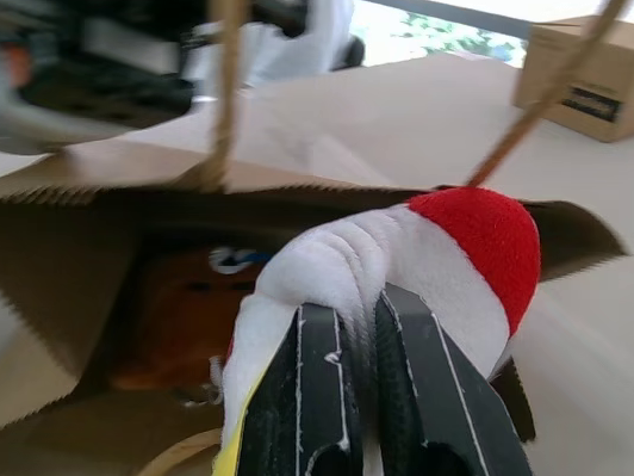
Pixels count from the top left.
1. How much distance separates the camera from the point at <628, 344>? Answer in centimetres. Leave out the unit.
25.3
2. The point at <94, 41> — depth? Answer in centimetres. Leave out the unit.
11.3
3. Nearer to camera: the point at <509, 436>, or the point at <536, 273>?
point at <509, 436>
4. I'd like to know the distance between the point at <393, 290> and the point at <536, 273>. Answer in centimetres. Leave out the unit.
6.5
